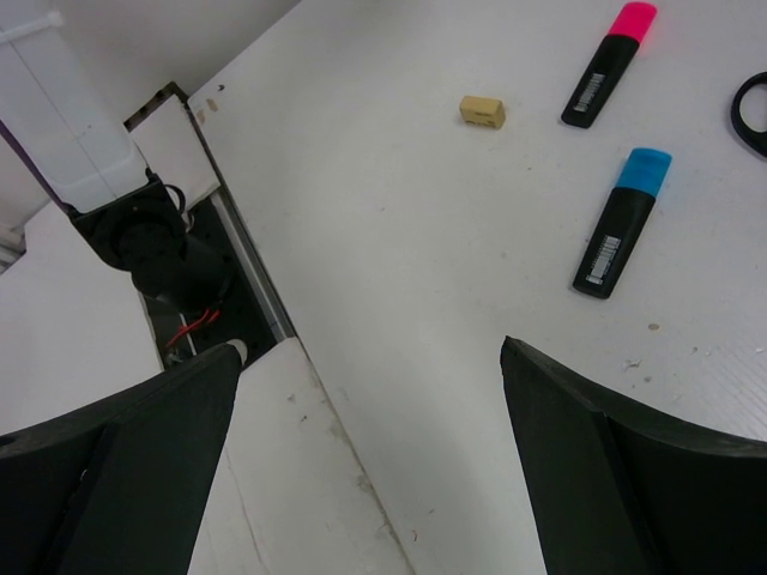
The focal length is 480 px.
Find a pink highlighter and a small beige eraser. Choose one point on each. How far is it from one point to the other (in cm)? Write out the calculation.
Pink highlighter: at (618, 47), depth ≈ 34.5 cm
Small beige eraser: at (477, 110), depth ≈ 37.2 cm
Difference across the image ≈ 10.7 cm
Depth difference = 37.2 - 34.5 = 2.7 cm
Straight-line distance = √(difference across the image² + depth difference²) = √(10.7² + 2.7²) = 11.0 cm
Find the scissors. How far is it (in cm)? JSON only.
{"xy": [747, 134], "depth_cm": 29.6}
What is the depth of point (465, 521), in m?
0.288
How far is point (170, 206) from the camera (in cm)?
34.0
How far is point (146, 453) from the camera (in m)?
0.092
